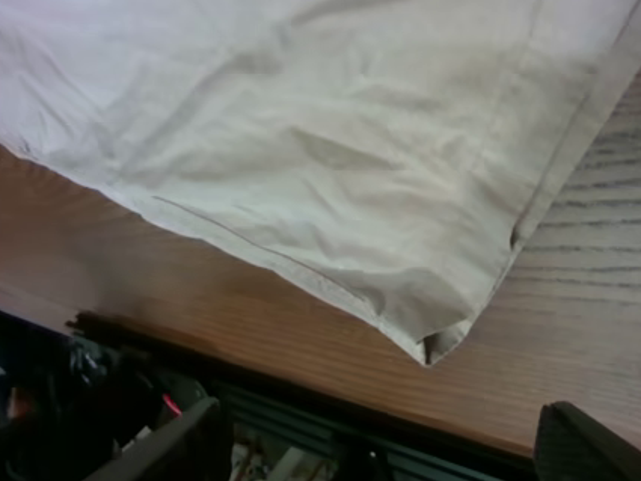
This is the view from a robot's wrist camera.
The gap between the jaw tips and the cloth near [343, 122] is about 16 centimetres.
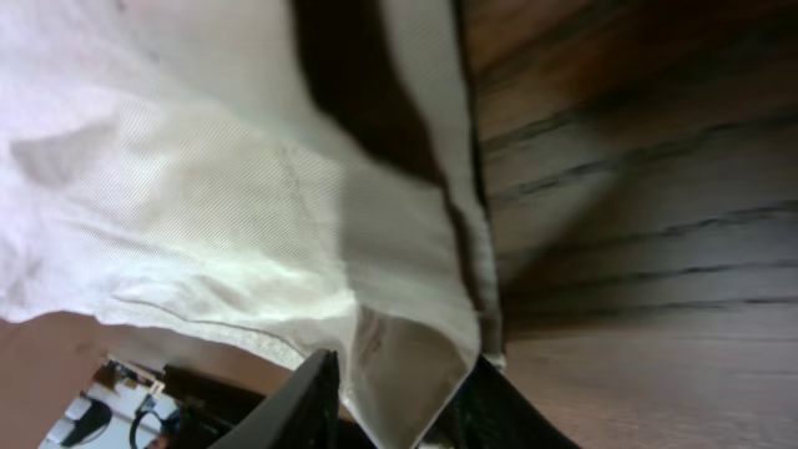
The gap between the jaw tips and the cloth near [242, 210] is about 5 centimetres.
